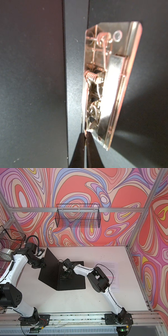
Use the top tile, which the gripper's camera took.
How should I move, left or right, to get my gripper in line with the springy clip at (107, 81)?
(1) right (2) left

(1) right

